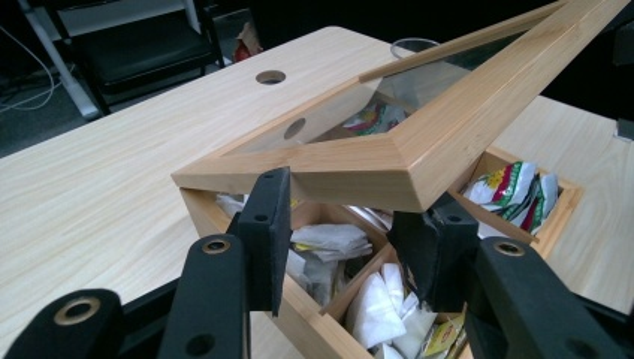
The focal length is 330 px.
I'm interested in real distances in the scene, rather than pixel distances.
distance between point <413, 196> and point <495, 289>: 1.1 inches.
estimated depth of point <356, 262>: 8.9 inches.
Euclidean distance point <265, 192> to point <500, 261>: 2.3 inches.
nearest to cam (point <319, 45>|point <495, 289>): Point <495, 289>.
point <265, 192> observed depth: 3.5 inches.
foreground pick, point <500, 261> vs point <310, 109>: Point <500, 261>.
